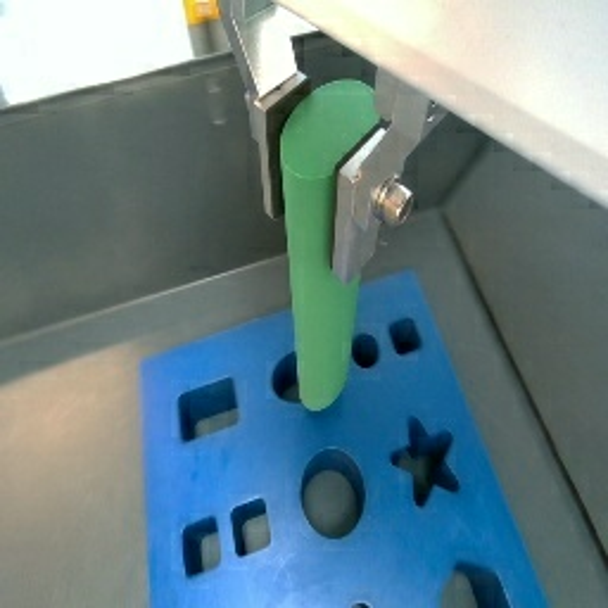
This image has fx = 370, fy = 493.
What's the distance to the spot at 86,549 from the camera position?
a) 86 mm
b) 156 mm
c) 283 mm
c
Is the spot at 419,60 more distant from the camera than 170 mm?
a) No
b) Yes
a
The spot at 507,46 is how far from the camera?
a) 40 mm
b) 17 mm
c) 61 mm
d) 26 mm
c
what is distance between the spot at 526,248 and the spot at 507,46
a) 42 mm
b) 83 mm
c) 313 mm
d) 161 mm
c
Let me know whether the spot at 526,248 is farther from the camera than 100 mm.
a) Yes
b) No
a
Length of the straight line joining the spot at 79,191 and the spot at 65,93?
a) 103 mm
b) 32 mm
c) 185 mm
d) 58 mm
d
